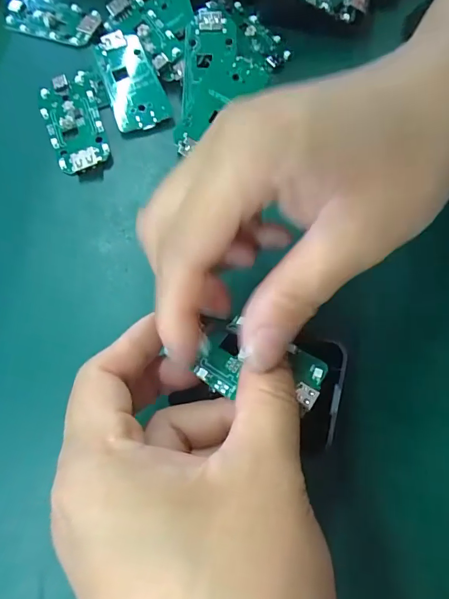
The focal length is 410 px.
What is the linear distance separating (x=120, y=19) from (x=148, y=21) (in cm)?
2.2

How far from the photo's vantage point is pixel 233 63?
0.748ft

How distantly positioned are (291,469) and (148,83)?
0.724 feet

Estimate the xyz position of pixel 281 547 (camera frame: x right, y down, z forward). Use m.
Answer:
(0.013, 0.056, 0.095)

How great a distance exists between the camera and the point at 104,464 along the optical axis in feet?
0.350

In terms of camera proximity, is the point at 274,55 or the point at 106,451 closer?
the point at 106,451

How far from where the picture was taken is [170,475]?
0.108m

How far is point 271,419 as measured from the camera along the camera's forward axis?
0.123 metres

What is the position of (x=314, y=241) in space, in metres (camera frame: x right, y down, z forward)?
(0.028, -0.018, 0.128)

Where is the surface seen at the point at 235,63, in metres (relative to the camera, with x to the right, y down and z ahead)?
(0.006, -0.130, 0.228)

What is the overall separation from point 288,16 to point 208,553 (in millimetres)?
281

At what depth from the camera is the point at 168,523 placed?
9.7 centimetres

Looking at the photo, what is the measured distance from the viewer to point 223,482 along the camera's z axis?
0.107 meters

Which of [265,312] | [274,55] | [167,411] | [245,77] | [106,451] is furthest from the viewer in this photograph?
[274,55]

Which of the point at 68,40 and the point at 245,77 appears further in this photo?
the point at 68,40

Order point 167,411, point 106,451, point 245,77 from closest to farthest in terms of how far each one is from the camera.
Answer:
point 106,451 → point 167,411 → point 245,77

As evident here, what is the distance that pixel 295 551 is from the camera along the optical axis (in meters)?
0.095

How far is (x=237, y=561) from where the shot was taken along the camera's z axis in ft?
0.300

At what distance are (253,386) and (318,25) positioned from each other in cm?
23.5

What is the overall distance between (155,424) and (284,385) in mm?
52

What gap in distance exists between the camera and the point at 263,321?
13.2 cm

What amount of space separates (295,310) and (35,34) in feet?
0.844

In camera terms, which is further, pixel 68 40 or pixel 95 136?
pixel 68 40
